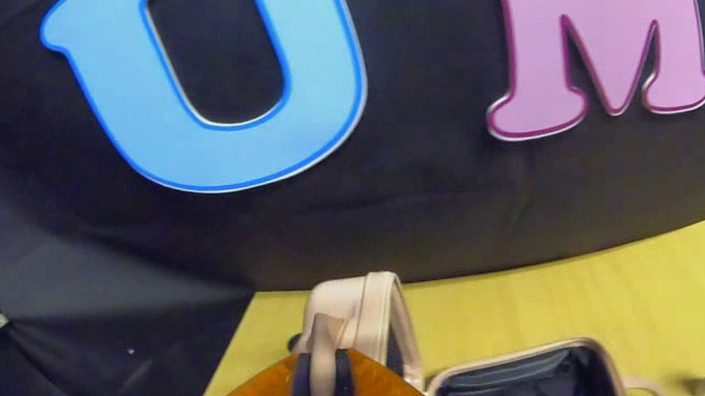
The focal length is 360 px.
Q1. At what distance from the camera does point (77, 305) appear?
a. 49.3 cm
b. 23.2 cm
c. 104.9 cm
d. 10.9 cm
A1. a. 49.3 cm

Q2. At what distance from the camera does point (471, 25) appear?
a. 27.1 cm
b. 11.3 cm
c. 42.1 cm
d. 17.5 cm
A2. a. 27.1 cm

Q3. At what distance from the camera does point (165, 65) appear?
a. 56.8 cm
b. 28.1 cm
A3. b. 28.1 cm

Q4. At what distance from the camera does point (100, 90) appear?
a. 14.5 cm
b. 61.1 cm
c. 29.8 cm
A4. c. 29.8 cm

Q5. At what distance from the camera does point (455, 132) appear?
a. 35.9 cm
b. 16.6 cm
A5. a. 35.9 cm

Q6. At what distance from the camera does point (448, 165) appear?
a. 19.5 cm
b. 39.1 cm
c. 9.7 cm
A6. b. 39.1 cm

